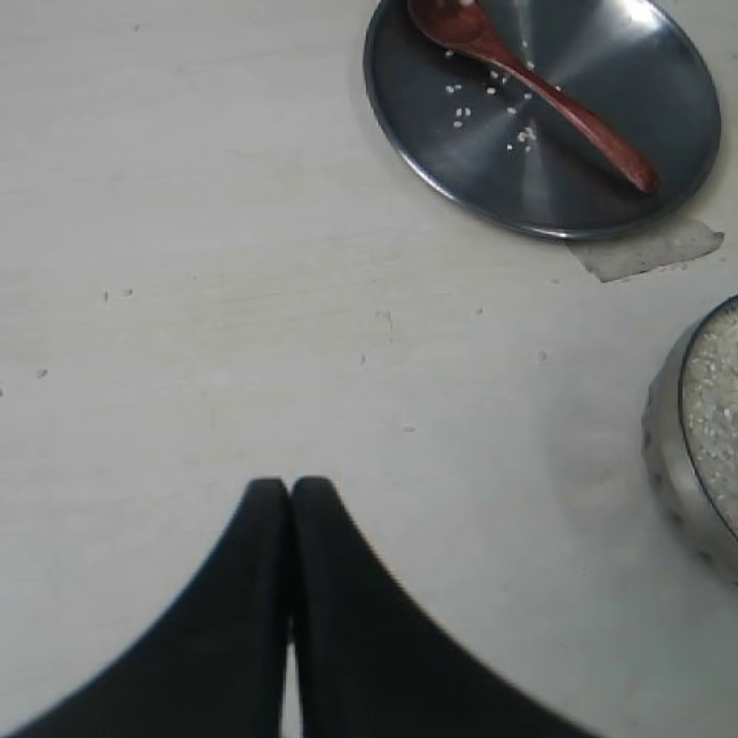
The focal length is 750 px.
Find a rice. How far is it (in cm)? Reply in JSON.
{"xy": [729, 377], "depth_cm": 32.1}
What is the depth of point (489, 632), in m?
0.32
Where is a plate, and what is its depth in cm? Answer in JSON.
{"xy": [618, 54], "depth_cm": 45.8}
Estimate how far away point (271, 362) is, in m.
0.35
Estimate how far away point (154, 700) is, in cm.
6.2
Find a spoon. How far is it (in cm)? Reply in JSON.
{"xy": [455, 23], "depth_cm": 44.6}
